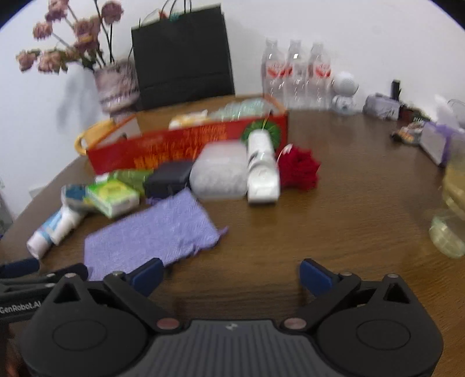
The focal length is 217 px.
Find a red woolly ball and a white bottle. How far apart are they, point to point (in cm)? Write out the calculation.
Red woolly ball: at (299, 168), depth ~ 23.0 cm
White bottle: at (261, 166), depth ~ 20.6 cm
Gap across the image ~ 4.6 cm
Depth gap = 23.0 - 20.6 = 2.4 cm
Distance = sqrt(gap across the image**2 + depth gap**2) = sqrt(4.6**2 + 2.4**2) = 5.2 cm
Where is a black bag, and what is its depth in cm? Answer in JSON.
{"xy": [183, 52], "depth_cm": 42.3}
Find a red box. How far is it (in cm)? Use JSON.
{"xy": [185, 144], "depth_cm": 29.5}
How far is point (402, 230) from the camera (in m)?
0.173
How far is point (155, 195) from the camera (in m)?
0.257
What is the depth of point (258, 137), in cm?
25.3
